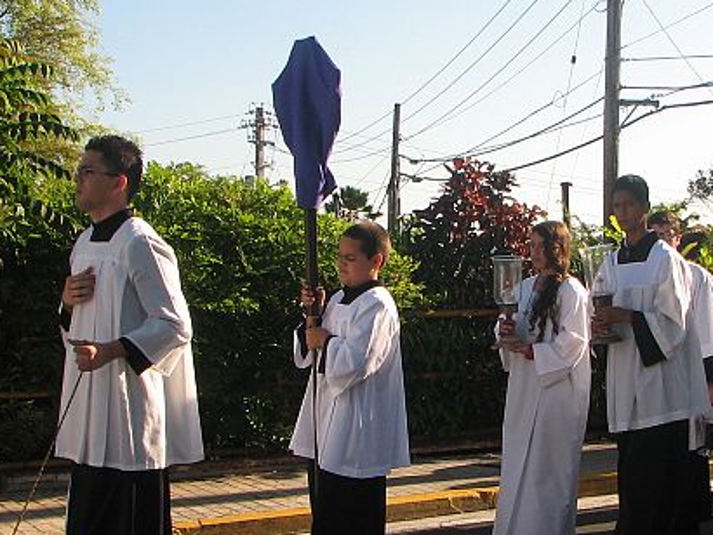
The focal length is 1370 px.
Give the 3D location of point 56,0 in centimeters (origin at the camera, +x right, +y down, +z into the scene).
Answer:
(-737, -657, 3400)

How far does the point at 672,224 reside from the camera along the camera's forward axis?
1012 centimetres

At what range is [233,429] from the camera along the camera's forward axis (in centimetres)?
1142

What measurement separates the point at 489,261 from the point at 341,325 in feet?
22.5

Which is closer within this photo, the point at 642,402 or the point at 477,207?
the point at 642,402

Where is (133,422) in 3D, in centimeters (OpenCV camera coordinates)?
(-92, 64, 572)

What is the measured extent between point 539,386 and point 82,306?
296 cm

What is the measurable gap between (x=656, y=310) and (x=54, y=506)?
4557 millimetres

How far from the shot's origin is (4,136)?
1011 centimetres

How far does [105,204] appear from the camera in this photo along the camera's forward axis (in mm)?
5856

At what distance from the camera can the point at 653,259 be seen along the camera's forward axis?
290 inches

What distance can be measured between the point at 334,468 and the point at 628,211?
227 centimetres

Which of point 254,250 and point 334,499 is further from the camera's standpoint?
point 254,250

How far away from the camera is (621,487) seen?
7257mm

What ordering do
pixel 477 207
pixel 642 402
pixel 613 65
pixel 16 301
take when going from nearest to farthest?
pixel 642 402, pixel 16 301, pixel 477 207, pixel 613 65

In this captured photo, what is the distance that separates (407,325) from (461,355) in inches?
25.4

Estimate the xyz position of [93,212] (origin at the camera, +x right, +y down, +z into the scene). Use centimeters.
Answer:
(-112, -23, 587)

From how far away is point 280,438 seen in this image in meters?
11.5

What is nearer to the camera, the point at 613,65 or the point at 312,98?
the point at 312,98

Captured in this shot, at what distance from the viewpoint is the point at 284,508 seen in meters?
9.49

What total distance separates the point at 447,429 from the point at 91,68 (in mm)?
23932

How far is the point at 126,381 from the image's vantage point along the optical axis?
5768 millimetres

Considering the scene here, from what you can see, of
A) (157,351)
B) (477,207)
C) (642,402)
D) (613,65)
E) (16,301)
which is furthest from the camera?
(613,65)
